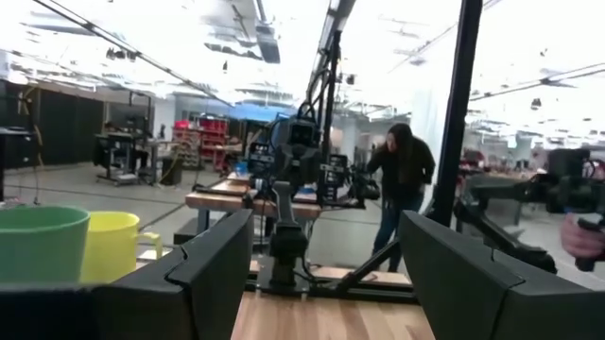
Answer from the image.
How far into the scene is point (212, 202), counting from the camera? About 172.1 cm.
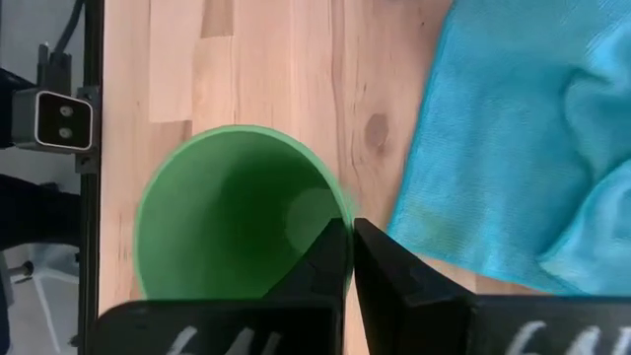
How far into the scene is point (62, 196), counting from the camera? About 84.8 cm.
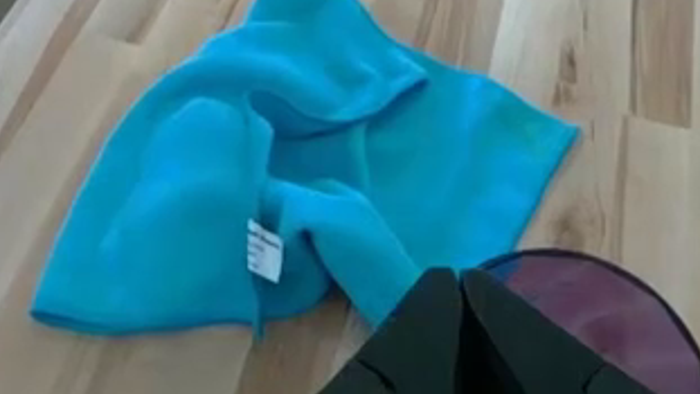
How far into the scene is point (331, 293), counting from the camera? About 39.5 cm.
